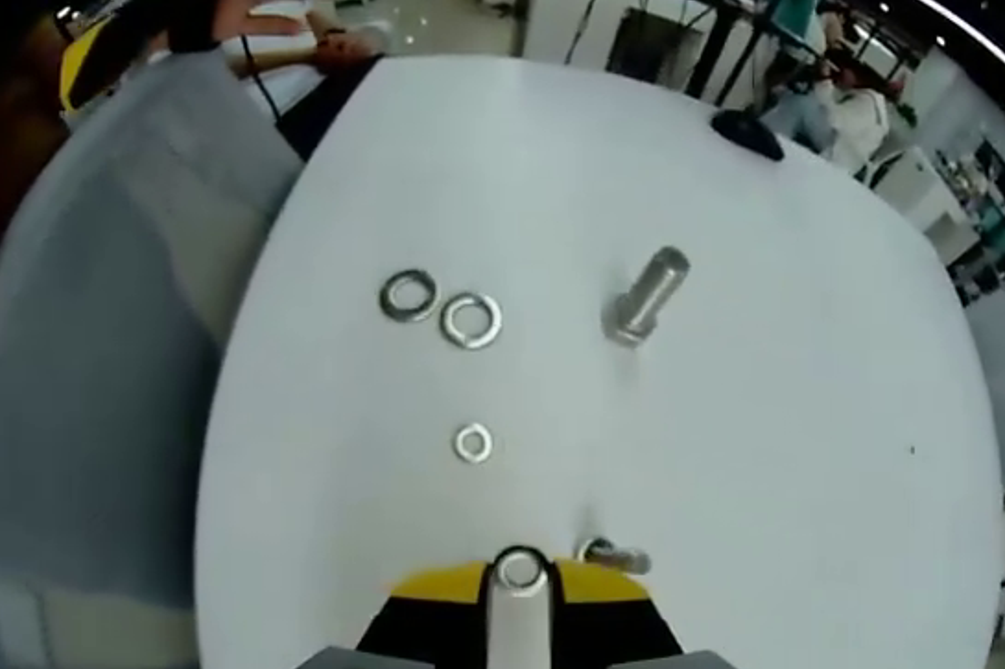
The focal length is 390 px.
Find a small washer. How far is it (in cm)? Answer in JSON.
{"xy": [471, 341], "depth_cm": 20.8}
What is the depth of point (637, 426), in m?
0.20
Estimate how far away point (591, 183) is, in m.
0.27
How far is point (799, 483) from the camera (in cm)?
20.2
